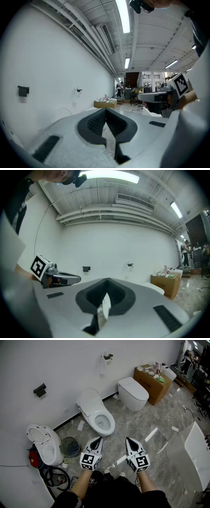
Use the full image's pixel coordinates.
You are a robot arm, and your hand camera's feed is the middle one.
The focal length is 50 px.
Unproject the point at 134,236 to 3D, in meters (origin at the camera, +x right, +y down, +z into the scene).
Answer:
(0.956, -0.583, 1.530)

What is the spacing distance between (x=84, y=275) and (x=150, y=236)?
2749mm

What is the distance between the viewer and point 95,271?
4.011 feet

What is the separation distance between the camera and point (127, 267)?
120.6 cm

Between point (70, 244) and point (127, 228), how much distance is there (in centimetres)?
199.4

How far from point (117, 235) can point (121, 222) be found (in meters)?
0.61

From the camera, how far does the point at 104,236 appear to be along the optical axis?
4.791 ft

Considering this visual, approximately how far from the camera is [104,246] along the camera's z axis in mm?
1383

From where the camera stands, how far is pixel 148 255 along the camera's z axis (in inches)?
54.85

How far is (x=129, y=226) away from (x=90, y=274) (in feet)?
6.74

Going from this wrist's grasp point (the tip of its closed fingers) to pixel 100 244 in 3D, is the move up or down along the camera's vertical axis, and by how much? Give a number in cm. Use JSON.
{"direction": "up", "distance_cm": 28.2}

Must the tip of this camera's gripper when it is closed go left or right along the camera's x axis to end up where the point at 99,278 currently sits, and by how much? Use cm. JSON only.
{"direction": "left", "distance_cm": 18.4}

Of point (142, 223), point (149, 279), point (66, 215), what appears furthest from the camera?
point (142, 223)

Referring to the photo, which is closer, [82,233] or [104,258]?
[104,258]

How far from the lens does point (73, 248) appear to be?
4.367 ft

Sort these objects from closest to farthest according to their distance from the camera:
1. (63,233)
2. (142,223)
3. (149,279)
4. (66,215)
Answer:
(66,215)
(149,279)
(63,233)
(142,223)

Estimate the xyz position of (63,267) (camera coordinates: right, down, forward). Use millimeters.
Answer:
(-1304, 433, 1183)

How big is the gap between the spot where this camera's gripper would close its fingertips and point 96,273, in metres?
1.23

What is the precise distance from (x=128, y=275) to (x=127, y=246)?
0.84 meters

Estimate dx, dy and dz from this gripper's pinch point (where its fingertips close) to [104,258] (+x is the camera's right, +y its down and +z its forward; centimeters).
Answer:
(-5.0, 10.1, 120.2)

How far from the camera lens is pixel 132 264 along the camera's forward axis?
1.28 m

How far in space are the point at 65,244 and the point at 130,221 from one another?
2490mm

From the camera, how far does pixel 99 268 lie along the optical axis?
1.25m

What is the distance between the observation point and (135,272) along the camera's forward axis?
1.26 metres

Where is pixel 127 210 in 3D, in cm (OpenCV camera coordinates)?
(61.4, -125.6, 112.9)

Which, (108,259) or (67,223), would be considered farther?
(67,223)

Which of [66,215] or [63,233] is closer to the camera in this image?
[66,215]
